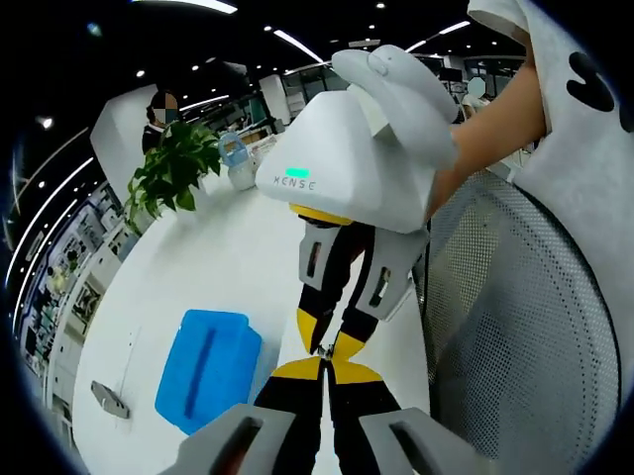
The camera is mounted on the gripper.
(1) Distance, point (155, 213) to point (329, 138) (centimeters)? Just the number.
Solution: 73.4
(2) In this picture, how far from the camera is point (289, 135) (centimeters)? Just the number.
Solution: 7.0
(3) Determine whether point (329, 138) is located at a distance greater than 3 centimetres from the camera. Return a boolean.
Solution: true
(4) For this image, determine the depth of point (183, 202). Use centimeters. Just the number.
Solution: 49.3
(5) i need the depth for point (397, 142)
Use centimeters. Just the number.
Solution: 6.7
